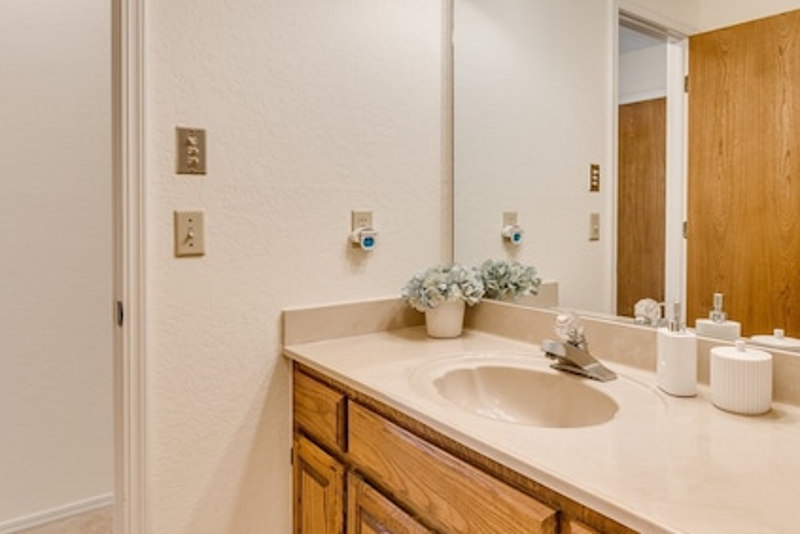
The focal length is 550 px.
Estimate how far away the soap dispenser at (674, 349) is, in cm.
107.6
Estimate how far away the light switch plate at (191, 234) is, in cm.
135.9
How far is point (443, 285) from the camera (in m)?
1.621
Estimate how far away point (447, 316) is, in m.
1.637
